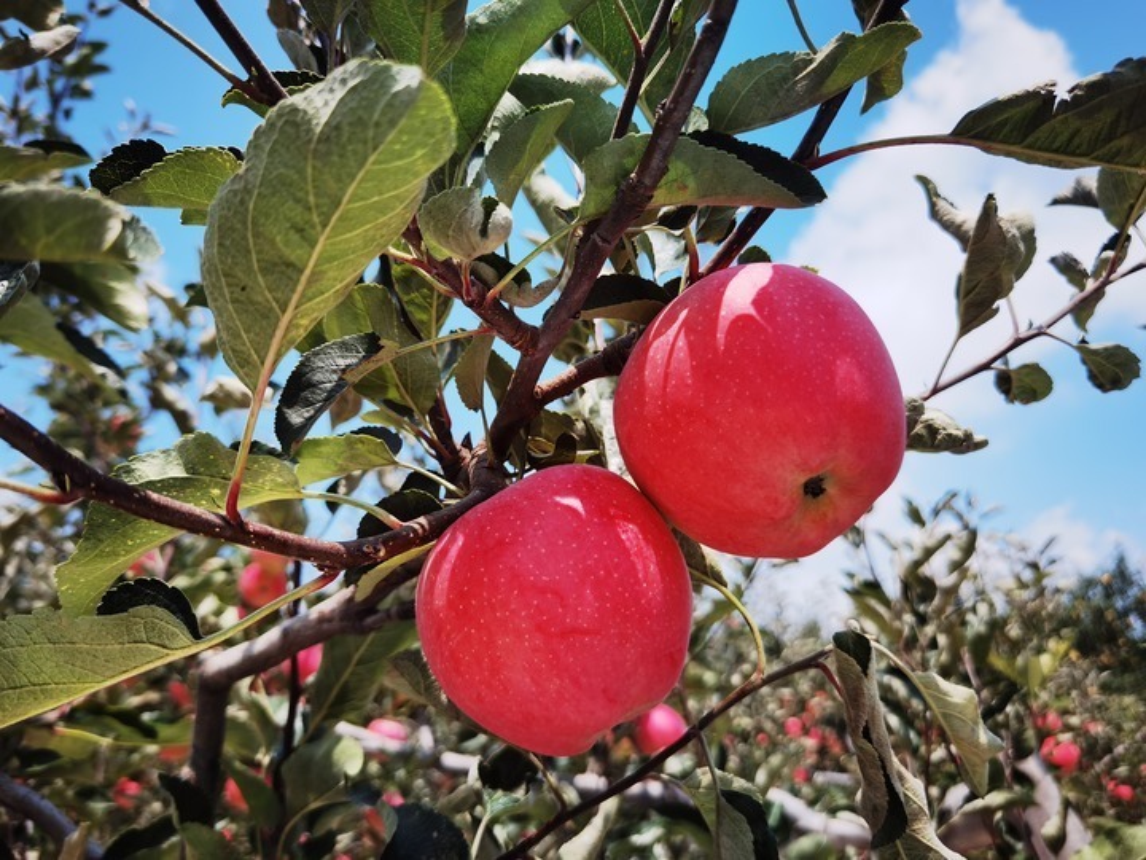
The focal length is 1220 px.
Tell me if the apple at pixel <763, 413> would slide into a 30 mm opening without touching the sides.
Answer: No.
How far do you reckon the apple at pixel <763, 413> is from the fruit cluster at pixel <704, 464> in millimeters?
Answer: I'd say 20 mm.
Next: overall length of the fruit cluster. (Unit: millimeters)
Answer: 144 mm end to end.
